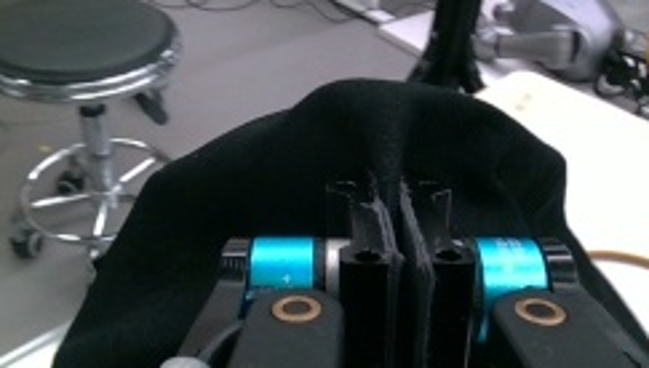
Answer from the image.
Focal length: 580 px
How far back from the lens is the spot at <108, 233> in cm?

114.6 cm

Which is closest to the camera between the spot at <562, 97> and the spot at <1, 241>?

The spot at <562, 97>

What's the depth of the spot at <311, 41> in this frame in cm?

207.3 cm

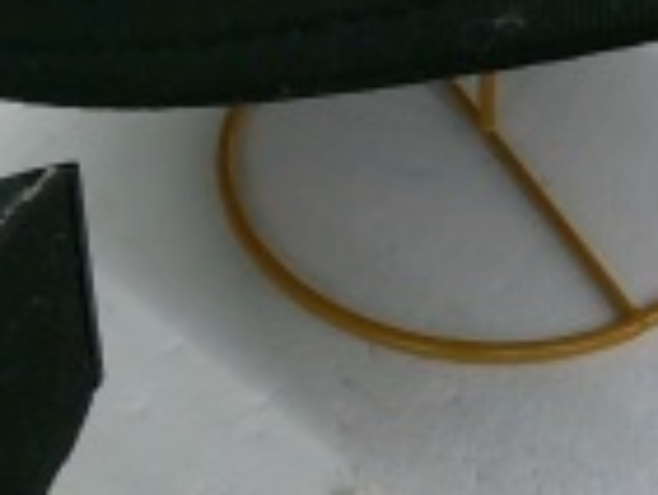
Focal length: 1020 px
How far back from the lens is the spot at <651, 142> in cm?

29.0 cm

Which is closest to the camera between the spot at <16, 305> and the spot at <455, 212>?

The spot at <16, 305>

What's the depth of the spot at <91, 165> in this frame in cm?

30.3 cm

